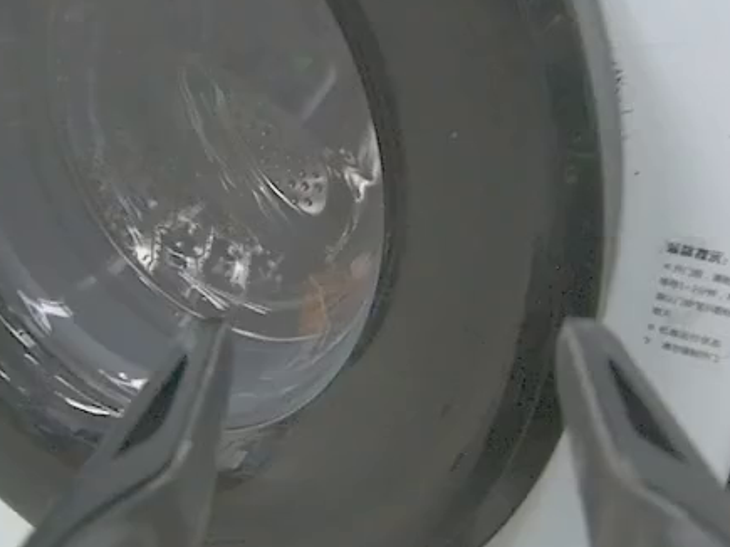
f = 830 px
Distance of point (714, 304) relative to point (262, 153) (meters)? They're about 0.222 m apart.
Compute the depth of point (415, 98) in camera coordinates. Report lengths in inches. I'd say 11.9 in.
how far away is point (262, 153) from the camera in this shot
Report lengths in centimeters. It's about 41.3 cm away.
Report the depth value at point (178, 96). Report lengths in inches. Point (178, 96) sits about 16.8 in away.
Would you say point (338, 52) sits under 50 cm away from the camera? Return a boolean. True
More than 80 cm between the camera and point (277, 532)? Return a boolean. False
